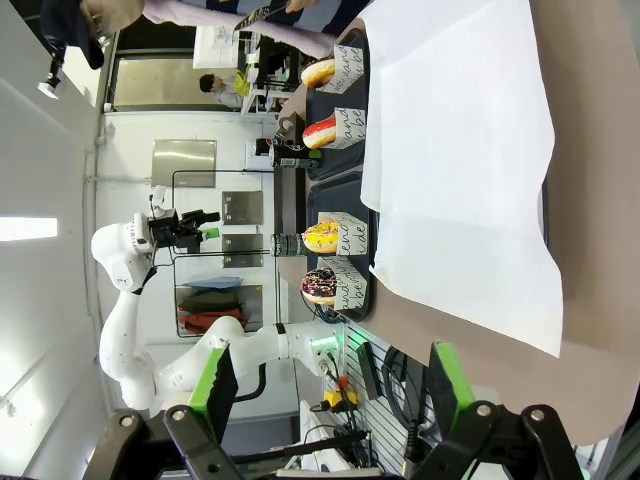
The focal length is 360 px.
1. Find the depth of point (86, 103).
A: 142 centimeters
B: 258 centimeters
B
2. From where this photo was taken, how far away is point (503, 24)?
A: 26 centimeters
B: 16 centimeters
A
3. Point (292, 381) is how far from the camera?
A: 397 centimeters
B: 225 centimeters
A
4. farther from camera: point (103, 165) than point (517, 228)?
A: Yes
B: No
A
